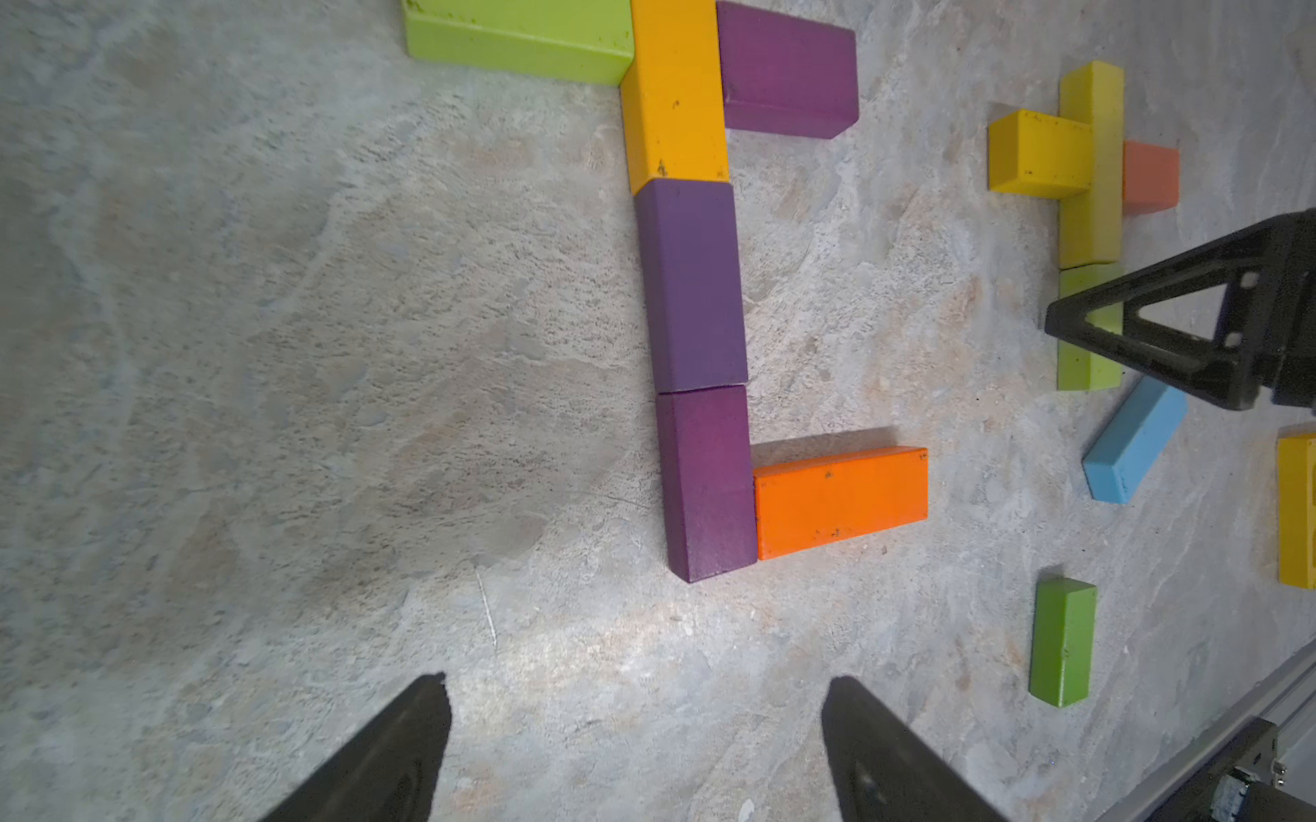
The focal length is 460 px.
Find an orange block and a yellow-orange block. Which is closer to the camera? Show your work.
Orange block: at (824, 501), depth: about 16.8 cm
Yellow-orange block: at (674, 118), depth: about 13.5 cm
Depths: 13.5 < 16.8
Answer: yellow-orange block
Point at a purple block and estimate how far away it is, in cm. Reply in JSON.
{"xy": [788, 58], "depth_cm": 15.1}
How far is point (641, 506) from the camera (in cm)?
15.4
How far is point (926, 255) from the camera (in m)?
0.200
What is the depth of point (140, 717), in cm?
10.6
